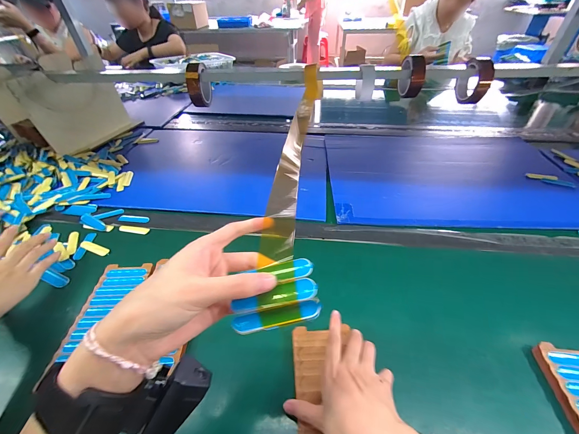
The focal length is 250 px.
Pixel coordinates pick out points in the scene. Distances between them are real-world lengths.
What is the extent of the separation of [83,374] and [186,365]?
70 mm

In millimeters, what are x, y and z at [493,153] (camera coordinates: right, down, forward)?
(557, -174, 690)

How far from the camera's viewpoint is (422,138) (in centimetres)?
76.1

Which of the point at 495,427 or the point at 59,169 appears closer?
the point at 495,427

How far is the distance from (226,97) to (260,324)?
4.321 ft

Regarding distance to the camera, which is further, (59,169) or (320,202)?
(59,169)

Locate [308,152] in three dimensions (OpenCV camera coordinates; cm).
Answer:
(5.3, -18.1, 70.5)

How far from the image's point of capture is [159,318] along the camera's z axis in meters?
0.152

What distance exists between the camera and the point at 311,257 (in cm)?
42.9

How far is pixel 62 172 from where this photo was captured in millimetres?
654

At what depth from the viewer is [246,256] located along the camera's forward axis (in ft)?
0.665

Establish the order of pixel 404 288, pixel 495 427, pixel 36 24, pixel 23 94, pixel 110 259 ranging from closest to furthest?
pixel 495 427 → pixel 404 288 → pixel 110 259 → pixel 23 94 → pixel 36 24

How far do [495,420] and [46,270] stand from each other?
62.7cm

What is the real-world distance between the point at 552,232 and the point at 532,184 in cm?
16.5

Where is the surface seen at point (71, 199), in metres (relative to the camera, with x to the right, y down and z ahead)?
(-0.496, -0.040, 0.573)

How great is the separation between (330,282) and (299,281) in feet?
0.789

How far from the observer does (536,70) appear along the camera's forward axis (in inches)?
43.84

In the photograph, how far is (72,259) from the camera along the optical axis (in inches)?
17.63

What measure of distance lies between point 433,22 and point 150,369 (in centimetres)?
200.0

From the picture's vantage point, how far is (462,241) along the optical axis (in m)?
0.456

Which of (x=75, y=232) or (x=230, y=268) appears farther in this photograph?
(x=75, y=232)

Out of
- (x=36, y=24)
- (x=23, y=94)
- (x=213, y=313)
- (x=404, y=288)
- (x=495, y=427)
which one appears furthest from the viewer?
(x=36, y=24)

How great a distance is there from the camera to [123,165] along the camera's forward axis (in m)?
0.686
